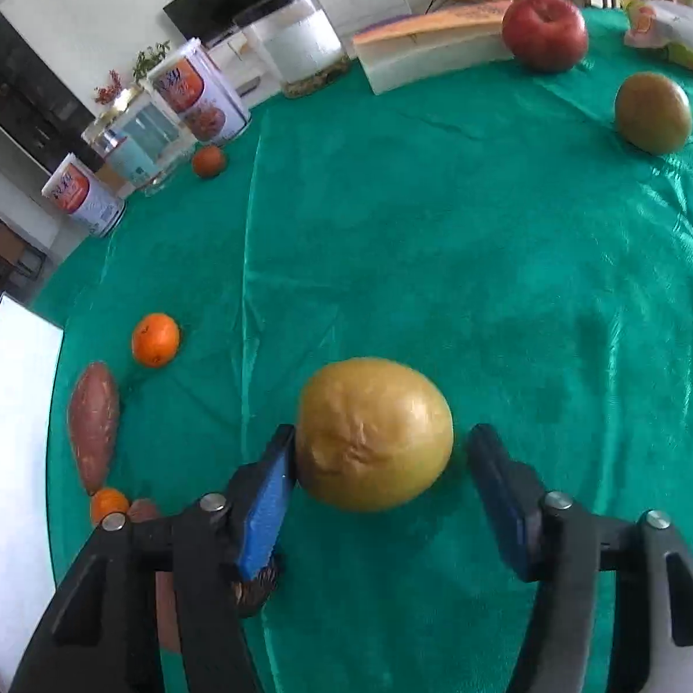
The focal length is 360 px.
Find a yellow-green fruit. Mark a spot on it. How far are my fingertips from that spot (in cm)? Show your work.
Where the fingertips would meet: pixel (386, 438), depth ≈ 12.9 cm
Yellow-green fruit: pixel (376, 437), depth ≈ 9.5 cm
Forward = object depth − fingertip depth = 9.5 − 12.9 = -3.4 cm
Right of the fingertips ≈ -0.3 cm
Down from the fingertips ≈ -1.0 cm
Distance = √(forward² + right² + down²) = √((-3.4)² + (-0.3)² + (-1.0)²) = 3.6 cm
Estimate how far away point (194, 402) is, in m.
0.175
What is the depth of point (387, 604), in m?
0.106
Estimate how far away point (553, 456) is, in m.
0.110
